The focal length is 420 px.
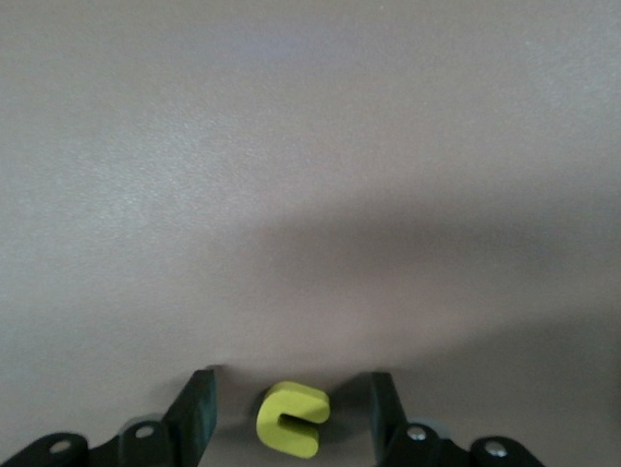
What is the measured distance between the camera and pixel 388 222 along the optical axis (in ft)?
0.498

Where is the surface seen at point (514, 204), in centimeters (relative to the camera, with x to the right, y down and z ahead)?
(7.3, -1.0, 14.8)

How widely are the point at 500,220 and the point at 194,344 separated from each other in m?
0.122

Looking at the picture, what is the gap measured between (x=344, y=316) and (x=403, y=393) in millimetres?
36

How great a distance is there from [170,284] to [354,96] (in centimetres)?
9.6

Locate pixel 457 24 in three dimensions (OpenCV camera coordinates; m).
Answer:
(0.052, -0.073, 0.147)

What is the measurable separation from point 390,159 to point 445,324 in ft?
0.207

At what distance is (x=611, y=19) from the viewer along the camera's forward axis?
0.470 feet

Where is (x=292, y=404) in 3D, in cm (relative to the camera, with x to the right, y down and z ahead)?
(-0.6, 6.1, 15.0)

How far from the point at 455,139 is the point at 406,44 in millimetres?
38

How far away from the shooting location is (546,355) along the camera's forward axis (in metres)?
0.150

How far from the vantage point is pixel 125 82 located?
15.7 centimetres

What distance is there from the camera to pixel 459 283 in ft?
0.496

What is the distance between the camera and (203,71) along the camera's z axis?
15.4cm

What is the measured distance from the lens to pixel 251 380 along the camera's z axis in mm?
159

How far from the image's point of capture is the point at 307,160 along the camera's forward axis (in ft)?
0.502

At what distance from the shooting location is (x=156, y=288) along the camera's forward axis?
0.159 m

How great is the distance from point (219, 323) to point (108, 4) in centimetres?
12.3
